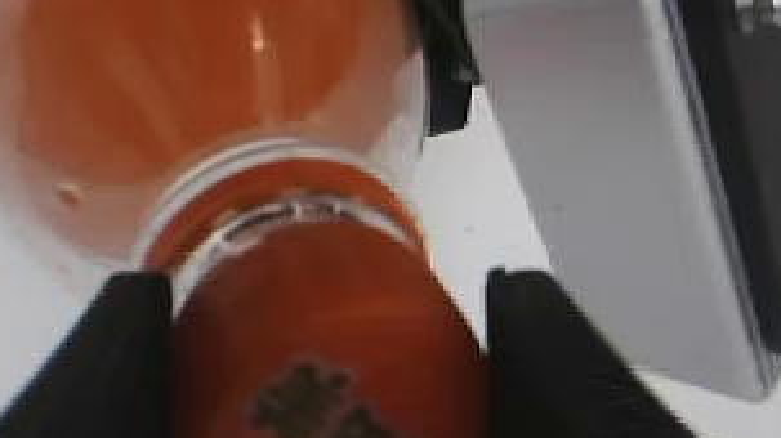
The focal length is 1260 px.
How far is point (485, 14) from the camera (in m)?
0.130
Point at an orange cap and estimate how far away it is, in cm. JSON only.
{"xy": [331, 382], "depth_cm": 10.6}
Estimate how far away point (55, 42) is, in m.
0.145
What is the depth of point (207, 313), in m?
0.111
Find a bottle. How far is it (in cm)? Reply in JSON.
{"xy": [189, 86], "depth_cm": 14.1}
